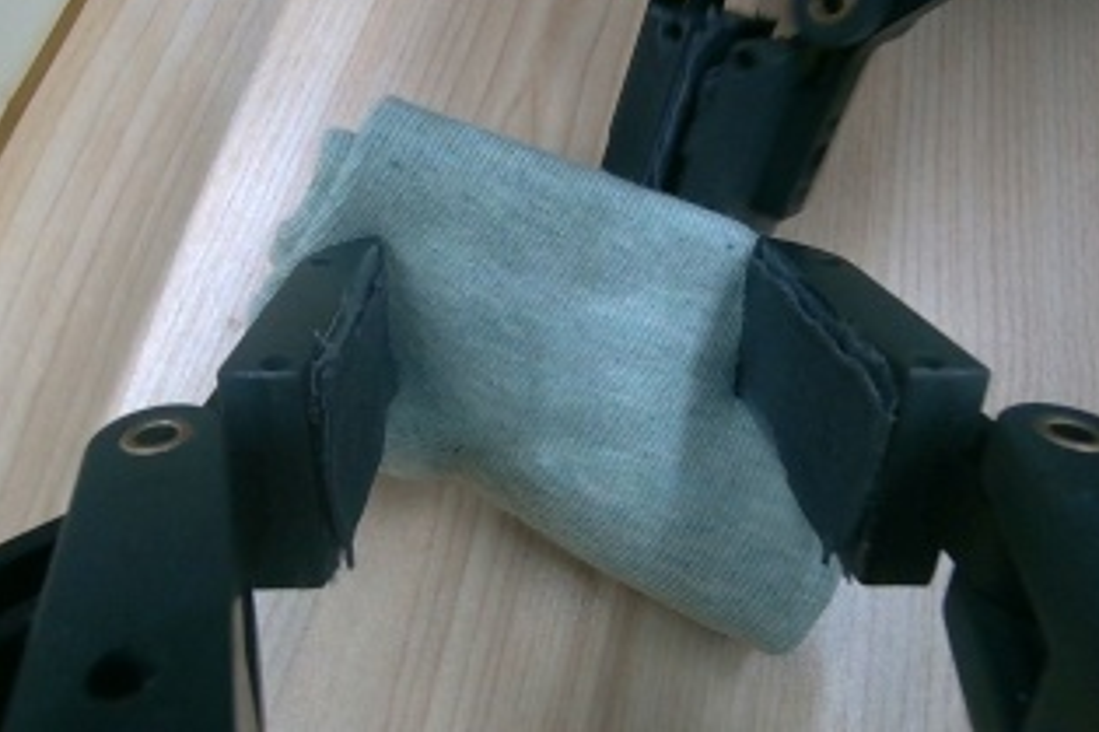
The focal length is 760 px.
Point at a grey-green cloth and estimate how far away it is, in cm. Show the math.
Position in the image: (568, 274)
Edges: (509, 509), (660, 197)
Span in the image = √((660 − 509)² + (509 − 197)²) = 347 px
True span ≈ 4.3 cm
Depth = focal length × true span / span in the image = 760 × 4.3 / 347 = 9.4 cm
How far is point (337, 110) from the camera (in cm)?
14.9
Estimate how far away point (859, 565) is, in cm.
7.5
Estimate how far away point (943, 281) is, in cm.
13.0
